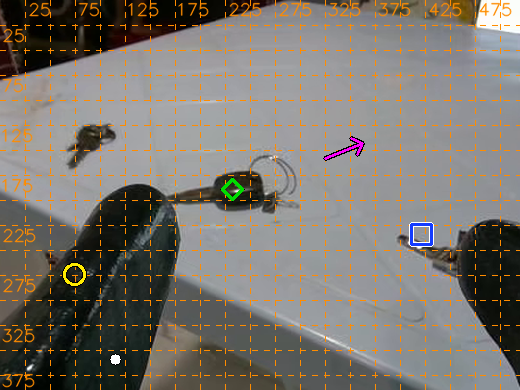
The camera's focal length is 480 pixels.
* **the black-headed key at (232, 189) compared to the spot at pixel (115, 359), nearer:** spot at pixel (115, 359)
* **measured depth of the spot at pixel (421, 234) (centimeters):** 28
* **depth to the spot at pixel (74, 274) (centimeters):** 7
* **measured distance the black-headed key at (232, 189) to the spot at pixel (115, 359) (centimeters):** 24
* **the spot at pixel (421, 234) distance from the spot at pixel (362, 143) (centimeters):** 13
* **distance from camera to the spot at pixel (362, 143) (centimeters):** 39
